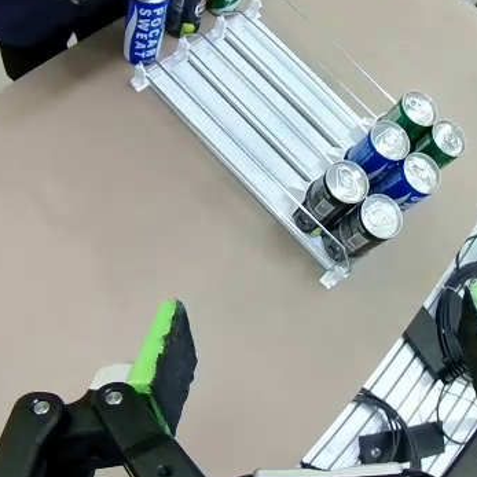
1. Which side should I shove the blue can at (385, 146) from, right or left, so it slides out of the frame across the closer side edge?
left
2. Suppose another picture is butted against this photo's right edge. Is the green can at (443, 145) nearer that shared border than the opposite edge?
yes
